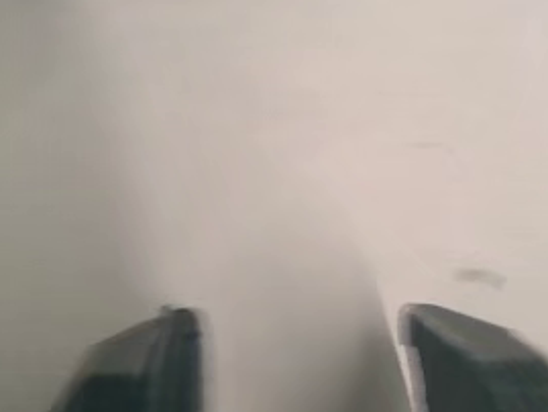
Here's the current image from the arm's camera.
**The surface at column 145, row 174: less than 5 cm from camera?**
no

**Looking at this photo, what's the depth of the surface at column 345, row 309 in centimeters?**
11.4

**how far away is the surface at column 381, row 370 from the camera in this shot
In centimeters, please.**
11.0

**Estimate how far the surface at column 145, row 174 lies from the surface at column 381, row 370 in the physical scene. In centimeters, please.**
4.5

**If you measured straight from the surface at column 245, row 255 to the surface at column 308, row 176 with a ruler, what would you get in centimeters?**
1.7

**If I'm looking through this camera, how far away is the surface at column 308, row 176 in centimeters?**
12.4

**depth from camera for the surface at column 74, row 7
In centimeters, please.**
12.8

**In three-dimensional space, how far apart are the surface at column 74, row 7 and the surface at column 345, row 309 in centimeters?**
6.4

